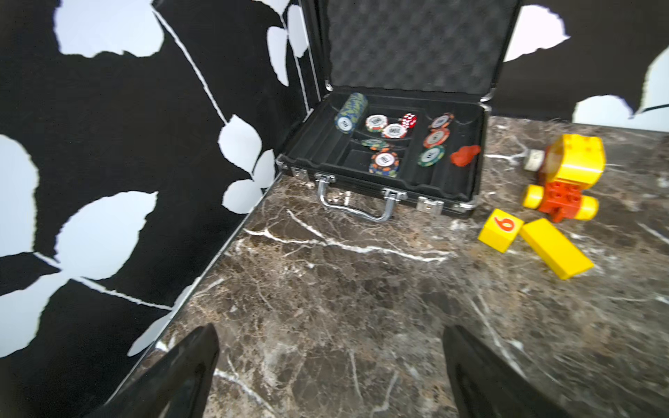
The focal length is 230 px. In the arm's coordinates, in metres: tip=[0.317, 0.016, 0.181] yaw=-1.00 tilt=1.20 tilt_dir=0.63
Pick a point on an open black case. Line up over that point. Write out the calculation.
Open black case: pixel (361, 185)
Going straight down, the gripper lands at: (354, 383)
Gap right in the picture ~ 0.027 m
Gap up in the picture ~ 0.206 m
Picture right, in the arm's axes = (cos(yaw), sin(yaw)) = (cos(-1.00), sin(-1.00)) = (0.540, -0.841)
Picture up, in the arm's axes = (-sin(yaw), cos(yaw)) = (0.841, 0.540)
Move = gap right * picture right + gap up * picture up = 0.027 * (0.540, -0.841) + 0.206 * (0.841, 0.540) = (0.188, 0.089) m
Goal = tip + move = (0.317, 0.016) + (0.188, 0.089) = (0.505, 0.105) m
Length of the move = sqrt(0.188**2 + 0.089**2) = 0.208 m
Lined up before moving (within 0.02 m)? 0.208 >= 0.02, so no
